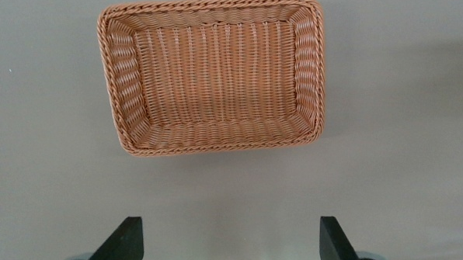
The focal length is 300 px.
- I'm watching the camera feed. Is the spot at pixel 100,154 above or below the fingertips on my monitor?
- In the photo, the spot at pixel 100,154 is above the fingertips.
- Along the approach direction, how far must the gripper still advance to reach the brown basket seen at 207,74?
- The forward distance from the fingertips along the gripper's axis to the brown basket seen at 207,74 is 37.8 cm.
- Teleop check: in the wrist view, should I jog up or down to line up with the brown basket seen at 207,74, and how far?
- For the arm to point straight at the brown basket seen at 207,74, its up/down shift in the gripper's own frame is 9.1 cm up.
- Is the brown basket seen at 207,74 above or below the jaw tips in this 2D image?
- In the 2D image, the brown basket seen at 207,74 is above the jaw tips.
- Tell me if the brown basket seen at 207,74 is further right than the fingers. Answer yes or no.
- no
